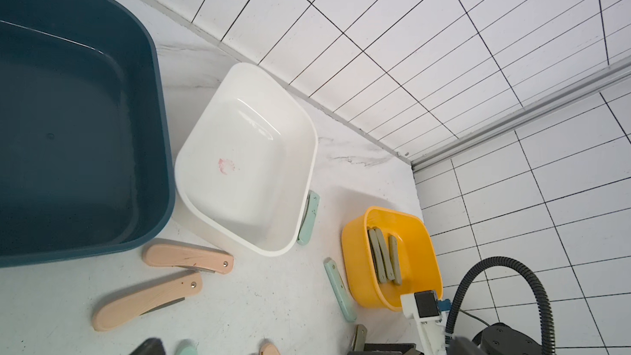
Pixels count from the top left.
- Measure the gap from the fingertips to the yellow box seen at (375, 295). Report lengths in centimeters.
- Estimated at 38.0cm.
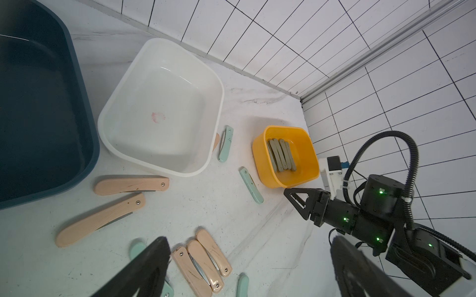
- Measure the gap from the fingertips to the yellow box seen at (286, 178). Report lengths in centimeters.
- Estimated at 44.9cm.
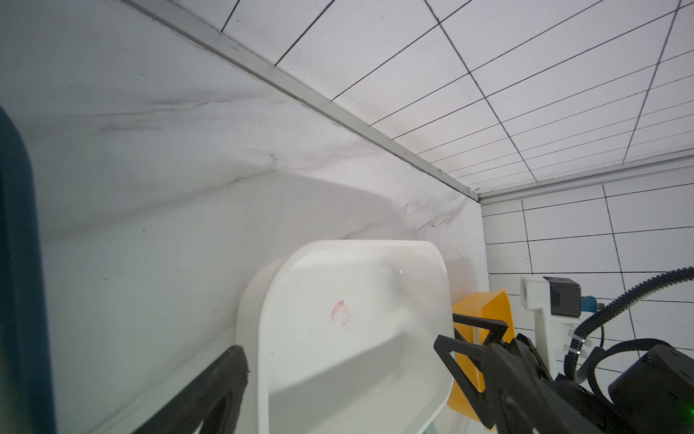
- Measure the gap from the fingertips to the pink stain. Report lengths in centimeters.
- Estimated at 16.0cm.
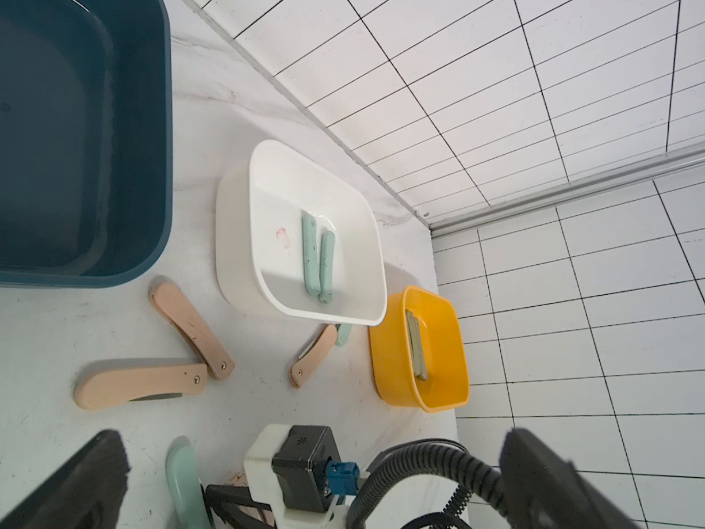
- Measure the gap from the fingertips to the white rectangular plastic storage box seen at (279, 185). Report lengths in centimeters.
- Estimated at 37.9cm.
